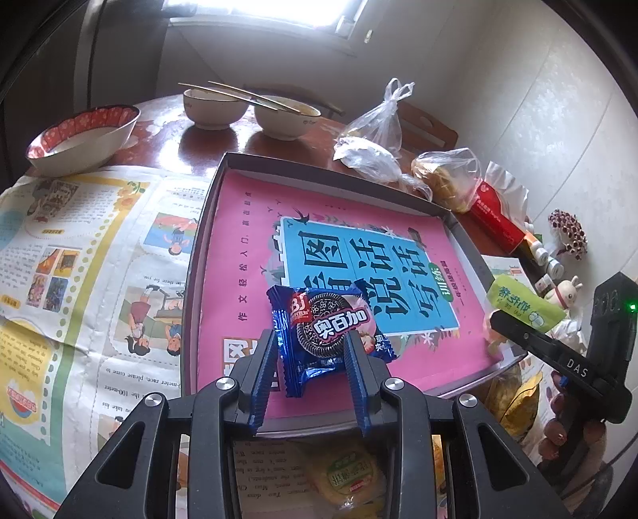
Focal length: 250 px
Operator: Taking depth into account, what's the distance between pixel column 159, row 169 and the printed tray seen at column 247, row 248 (centimetres)? Use a full sentence.
Robot: From pixel column 159, row 169 to the printed tray seen at column 247, row 248 it is 16.0 cm.
Operator: Point to any bowls.
Robot: column 223, row 113
Operator: what is distance of pixel column 154, row 385 to the camera
Answer in centimetres. Use a full sentence.
Robot: Seen from the camera, pixel column 154, row 385 lies at a depth of 10.6 cm.
